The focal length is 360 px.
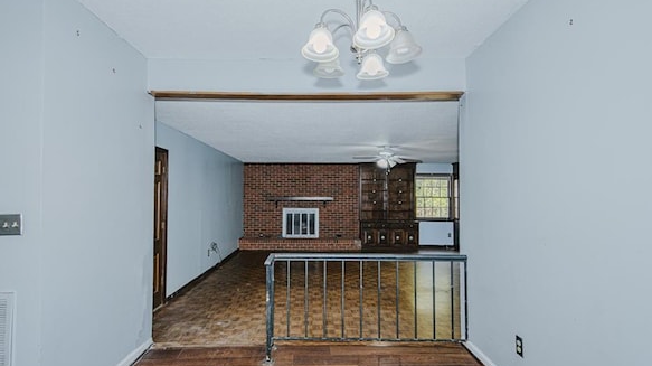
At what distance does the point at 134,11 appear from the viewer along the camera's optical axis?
202 centimetres

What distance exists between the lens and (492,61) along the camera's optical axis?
2356 millimetres

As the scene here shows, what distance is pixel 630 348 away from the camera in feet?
4.53

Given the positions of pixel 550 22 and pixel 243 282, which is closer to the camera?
pixel 550 22

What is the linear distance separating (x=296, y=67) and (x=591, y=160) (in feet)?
6.43

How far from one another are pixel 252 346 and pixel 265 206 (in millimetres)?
6158

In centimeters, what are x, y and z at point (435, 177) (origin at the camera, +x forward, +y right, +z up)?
(917, 276, 14)

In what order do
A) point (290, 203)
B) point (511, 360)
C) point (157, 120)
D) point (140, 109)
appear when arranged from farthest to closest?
point (290, 203), point (157, 120), point (140, 109), point (511, 360)

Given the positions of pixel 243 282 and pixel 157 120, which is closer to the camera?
pixel 157 120

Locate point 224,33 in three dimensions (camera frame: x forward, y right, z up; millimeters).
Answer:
(2288, -657, 963)

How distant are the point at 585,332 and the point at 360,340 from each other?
1.58m

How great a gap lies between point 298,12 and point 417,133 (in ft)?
10.4

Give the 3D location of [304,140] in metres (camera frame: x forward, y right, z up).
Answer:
(5.33, -0.32, 0.63)

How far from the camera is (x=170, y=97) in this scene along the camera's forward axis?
2.81 metres

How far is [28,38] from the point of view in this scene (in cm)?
169

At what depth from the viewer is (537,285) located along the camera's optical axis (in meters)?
1.90

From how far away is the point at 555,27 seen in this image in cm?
178

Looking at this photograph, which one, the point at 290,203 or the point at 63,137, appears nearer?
the point at 63,137

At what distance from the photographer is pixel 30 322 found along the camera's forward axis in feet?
5.46

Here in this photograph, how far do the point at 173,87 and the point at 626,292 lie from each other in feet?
9.50

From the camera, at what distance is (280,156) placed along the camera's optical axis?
7.33m

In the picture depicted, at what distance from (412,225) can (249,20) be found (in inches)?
295

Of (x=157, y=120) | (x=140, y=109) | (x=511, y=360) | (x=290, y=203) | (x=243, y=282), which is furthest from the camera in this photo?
(x=290, y=203)
